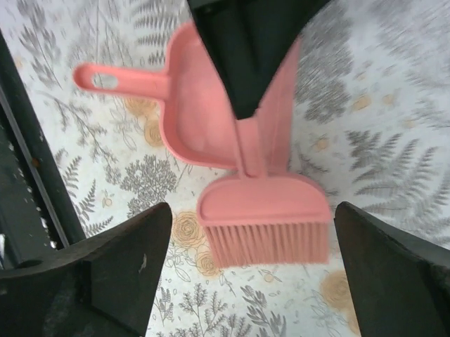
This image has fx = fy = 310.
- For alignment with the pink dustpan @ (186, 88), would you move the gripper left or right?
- left
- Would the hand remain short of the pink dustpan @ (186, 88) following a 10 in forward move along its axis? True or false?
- false
